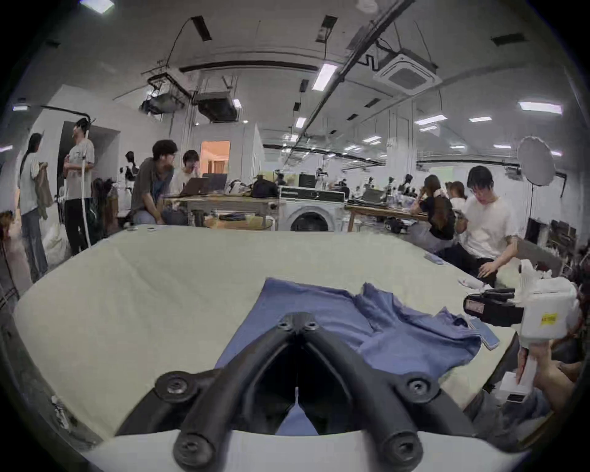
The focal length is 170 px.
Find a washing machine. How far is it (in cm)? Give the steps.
Pixel: (306, 209)
Edges: (279, 208), (344, 210)
Size in the image = sqrt((344 - 279)**2 + (210 - 208)**2) = 65 px
True size ~ 58.3 cm
Distance = focal length * true size / size in the image = 170 * 58.3 / 65 = 152.5 cm
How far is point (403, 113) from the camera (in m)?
4.80
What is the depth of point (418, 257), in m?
0.85
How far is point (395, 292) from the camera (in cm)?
49.4
